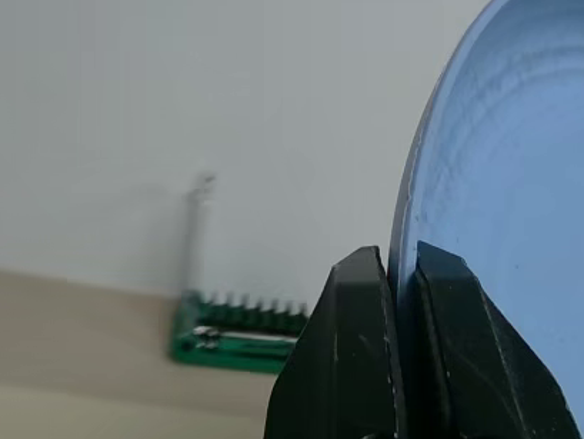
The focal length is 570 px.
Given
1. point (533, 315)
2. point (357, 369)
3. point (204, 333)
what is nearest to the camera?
point (357, 369)

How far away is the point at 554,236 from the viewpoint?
13.4 centimetres

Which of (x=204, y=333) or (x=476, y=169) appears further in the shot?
(x=204, y=333)

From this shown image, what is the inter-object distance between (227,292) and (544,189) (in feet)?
1.728

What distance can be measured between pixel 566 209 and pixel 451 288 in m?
0.080

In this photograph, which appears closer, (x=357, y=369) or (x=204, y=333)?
(x=357, y=369)

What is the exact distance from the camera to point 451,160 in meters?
0.123

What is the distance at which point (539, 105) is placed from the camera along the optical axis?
141 millimetres

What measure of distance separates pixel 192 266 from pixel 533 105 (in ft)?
1.711

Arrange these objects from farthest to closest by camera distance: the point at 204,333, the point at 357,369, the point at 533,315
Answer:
the point at 204,333 → the point at 533,315 → the point at 357,369

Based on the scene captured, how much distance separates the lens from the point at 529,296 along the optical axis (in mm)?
126

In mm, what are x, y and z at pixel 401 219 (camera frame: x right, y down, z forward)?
(17, 0, 89)

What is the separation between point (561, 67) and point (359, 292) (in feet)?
0.353

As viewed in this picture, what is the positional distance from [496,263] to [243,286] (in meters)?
0.528

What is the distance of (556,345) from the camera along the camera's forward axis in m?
0.125

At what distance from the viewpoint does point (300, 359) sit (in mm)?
69

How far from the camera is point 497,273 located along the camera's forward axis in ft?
0.404

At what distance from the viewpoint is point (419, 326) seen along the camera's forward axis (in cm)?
7.6

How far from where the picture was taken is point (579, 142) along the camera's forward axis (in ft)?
0.478

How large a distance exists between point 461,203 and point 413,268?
0.047m

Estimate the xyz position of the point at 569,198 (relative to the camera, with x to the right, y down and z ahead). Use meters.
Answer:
(0.071, -0.006, 0.140)

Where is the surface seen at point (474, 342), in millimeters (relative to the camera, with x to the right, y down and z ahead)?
(22, 15, 68)

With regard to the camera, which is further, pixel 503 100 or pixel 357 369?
pixel 503 100
